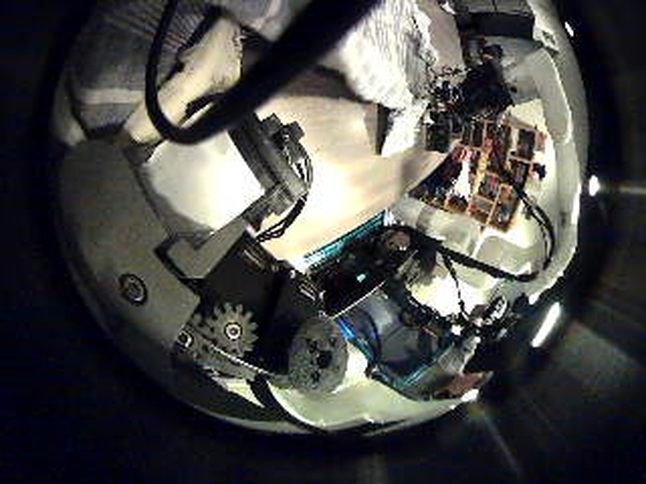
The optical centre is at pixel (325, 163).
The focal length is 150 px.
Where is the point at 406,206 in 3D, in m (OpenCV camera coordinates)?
(0.276, 0.148, 0.471)

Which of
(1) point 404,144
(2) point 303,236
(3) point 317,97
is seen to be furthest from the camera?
(1) point 404,144

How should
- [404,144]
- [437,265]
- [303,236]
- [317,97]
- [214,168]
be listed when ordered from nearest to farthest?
[214,168], [317,97], [303,236], [404,144], [437,265]

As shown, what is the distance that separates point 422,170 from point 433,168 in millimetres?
91

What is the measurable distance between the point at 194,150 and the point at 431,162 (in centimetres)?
60.1

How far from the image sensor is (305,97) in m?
0.198

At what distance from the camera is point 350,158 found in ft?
0.866

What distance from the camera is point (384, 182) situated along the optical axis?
33.4 cm

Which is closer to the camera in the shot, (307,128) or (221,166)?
(221,166)

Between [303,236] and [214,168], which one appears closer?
[214,168]

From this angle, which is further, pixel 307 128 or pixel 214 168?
pixel 307 128

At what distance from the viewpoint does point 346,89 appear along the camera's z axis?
0.226 m

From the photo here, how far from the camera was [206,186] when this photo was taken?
0.159m

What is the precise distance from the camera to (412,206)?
18.00 inches

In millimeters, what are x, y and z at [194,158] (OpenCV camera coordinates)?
(-154, -6, 145)

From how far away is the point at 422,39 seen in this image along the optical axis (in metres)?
0.276

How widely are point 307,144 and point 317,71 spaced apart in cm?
10.4

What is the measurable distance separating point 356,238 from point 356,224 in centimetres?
20.1

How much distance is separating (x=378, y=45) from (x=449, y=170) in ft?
5.857

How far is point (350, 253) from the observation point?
441 mm

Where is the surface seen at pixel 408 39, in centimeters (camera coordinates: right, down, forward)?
(19.1, -28.5, 25.7)

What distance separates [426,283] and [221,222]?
391.3 centimetres

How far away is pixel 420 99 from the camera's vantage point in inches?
12.85
